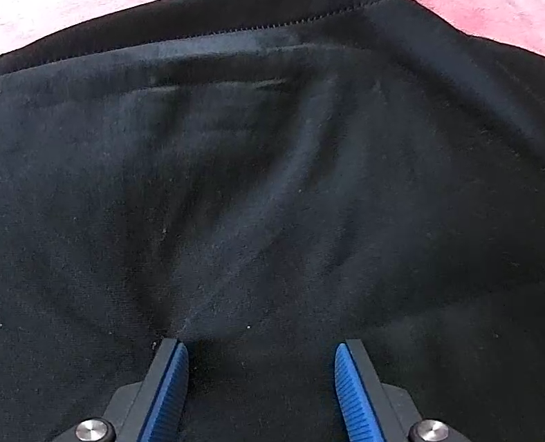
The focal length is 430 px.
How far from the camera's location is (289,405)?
0.378 feet

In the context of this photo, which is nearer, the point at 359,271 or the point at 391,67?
the point at 359,271

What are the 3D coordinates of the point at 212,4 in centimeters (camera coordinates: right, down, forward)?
(-2.9, -10.7, 18.9)

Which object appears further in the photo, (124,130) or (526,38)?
(526,38)

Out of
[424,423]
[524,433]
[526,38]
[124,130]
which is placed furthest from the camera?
[526,38]

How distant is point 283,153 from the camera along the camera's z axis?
15.4 centimetres

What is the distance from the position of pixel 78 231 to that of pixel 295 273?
7.4 centimetres

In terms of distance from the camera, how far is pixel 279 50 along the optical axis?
0.18 metres

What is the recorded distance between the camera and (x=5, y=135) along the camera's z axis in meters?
0.15

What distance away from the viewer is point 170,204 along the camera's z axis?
14.1cm

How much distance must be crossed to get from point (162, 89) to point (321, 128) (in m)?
0.07

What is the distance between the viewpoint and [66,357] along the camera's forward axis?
116 millimetres

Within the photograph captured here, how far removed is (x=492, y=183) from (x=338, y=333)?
89 mm

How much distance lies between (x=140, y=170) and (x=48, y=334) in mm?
65

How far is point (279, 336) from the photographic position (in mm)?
125

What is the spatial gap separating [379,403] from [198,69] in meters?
0.14

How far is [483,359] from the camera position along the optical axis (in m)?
0.12

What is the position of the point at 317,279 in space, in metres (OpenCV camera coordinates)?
(0.014, 0.018, 0.134)

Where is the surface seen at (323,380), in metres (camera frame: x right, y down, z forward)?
(0.015, 0.047, 0.119)

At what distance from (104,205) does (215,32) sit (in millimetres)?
102

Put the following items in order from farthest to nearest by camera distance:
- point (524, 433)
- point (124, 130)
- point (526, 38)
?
1. point (526, 38)
2. point (124, 130)
3. point (524, 433)

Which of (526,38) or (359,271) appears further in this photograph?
(526,38)

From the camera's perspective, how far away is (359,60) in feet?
0.59
